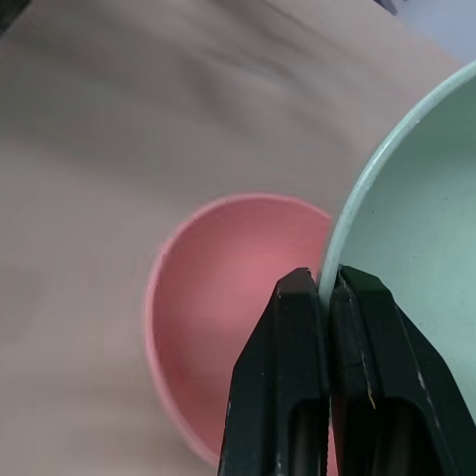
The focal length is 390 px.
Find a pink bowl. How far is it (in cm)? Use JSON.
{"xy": [234, 298], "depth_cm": 20.8}
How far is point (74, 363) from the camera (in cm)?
16.5
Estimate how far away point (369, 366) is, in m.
0.064
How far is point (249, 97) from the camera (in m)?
0.313
